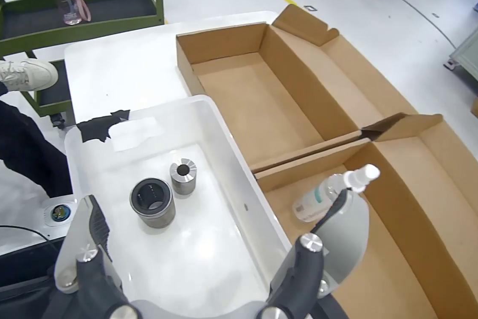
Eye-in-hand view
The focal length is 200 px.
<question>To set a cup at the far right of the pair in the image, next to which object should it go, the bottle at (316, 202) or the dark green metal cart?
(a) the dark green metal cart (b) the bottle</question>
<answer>b</answer>
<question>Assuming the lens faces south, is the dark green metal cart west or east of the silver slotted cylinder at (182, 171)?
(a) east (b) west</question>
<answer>a</answer>
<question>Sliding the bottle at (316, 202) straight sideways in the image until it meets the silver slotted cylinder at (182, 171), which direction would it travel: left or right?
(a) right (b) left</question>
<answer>b</answer>
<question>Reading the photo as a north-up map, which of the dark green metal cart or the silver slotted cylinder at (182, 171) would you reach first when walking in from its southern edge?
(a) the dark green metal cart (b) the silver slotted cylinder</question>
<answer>b</answer>
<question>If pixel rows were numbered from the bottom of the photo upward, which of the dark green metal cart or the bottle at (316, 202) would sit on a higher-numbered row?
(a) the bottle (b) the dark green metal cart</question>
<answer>b</answer>
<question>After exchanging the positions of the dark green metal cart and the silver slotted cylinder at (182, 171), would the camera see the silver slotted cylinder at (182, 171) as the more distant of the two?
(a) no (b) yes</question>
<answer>b</answer>
